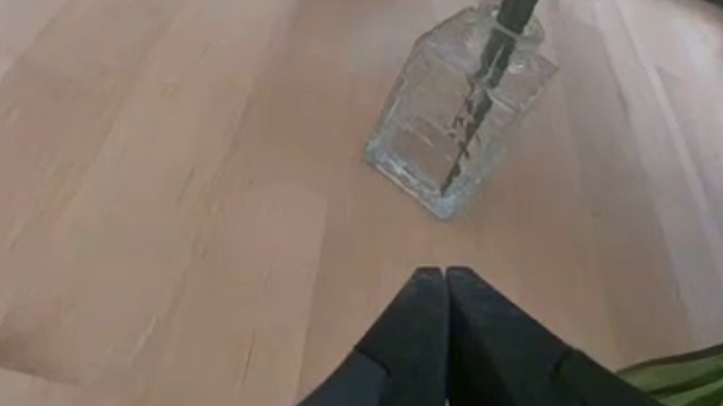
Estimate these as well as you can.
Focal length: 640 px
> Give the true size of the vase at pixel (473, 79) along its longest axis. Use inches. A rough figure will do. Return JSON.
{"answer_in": 3}
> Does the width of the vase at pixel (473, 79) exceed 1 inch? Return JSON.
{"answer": true}
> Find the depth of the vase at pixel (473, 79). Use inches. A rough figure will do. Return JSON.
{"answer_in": 10}
